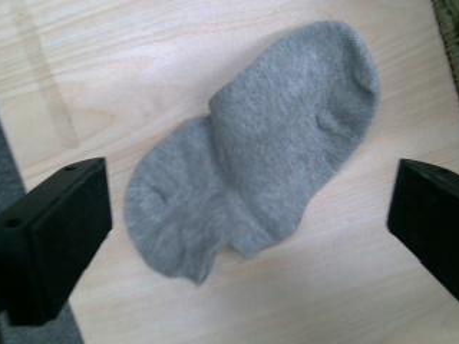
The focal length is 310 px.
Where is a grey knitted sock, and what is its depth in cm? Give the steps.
Location: (224, 182)
Edges: (145, 259), (371, 60)
Size in the image = √((371 - 145)² + (259 - 60)²) = 301 px
Real size ≈ 15.3 cm
Depth = focal length · real size / size in the image = 310 · 15.3 / 301 = 15.8 cm
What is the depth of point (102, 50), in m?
0.163
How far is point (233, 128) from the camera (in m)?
0.147
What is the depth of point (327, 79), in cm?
15.6
